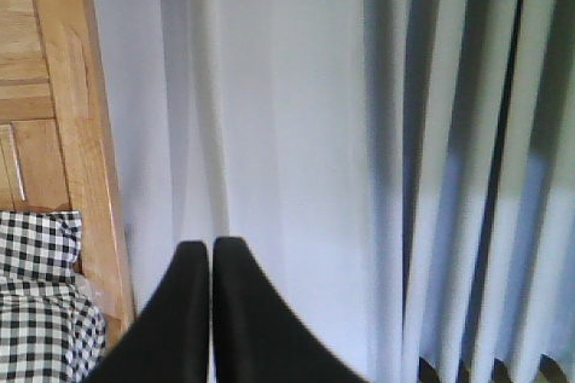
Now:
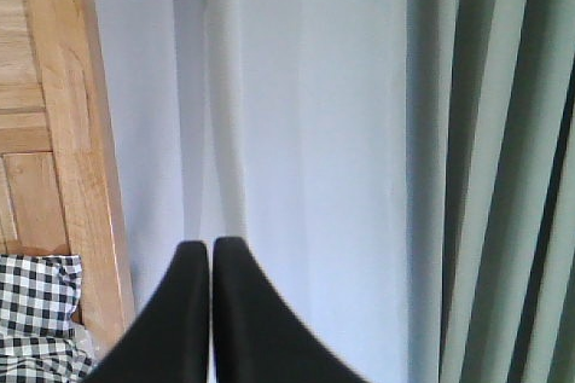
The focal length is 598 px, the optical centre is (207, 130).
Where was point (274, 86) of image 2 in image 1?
[250, 62]
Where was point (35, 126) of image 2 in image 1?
[40, 95]
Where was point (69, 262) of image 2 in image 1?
[70, 217]
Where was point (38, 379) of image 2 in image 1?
[46, 311]
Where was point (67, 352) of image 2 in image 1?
[70, 293]
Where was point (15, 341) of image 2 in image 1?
[24, 284]
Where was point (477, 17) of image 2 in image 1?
[429, 2]
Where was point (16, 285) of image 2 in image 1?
[24, 237]
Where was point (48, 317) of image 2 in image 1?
[53, 264]
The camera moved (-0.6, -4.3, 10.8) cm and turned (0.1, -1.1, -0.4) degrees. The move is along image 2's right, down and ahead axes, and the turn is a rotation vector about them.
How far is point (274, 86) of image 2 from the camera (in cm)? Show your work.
Match in image 1: (250, 62)
Lens distortion: small
With the camera's turn undone = (250, 62) rotated by (-0.1, 1.1, 0.4) degrees = (262, 63)
Parallax in y = 63 - 86 = -23 px
Pixels from centre = 63 - 130 = -67 px
Depth = (focal length * move down - pixels from centre * move ahead) / parallax = (598 * (-4.3) - (-67) * 10.8) / (-23) = (-2571.4 - (-723.6)) / (-23) = -1847.8 / (-23) = 80.3 cm
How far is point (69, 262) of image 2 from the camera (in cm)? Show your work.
Match in image 1: (70, 217)
Lens distortion: small
With the camera's turn undone = (70, 217) rotated by (-0.1, 1.1, 0.4) degrees = (81, 217)
Parallax in y = 217 - 262 = -45 px
Pixels from centre = 217 - 130 = 87 px
Depth = (focal length * move down - pixels from centre * move ahead) / parallax = (598 * (-4.3) - 87 * 10.8) / (-45) = (-2571.4 - 939.6) / (-45) = -3511 / (-45) = 78.0 cm
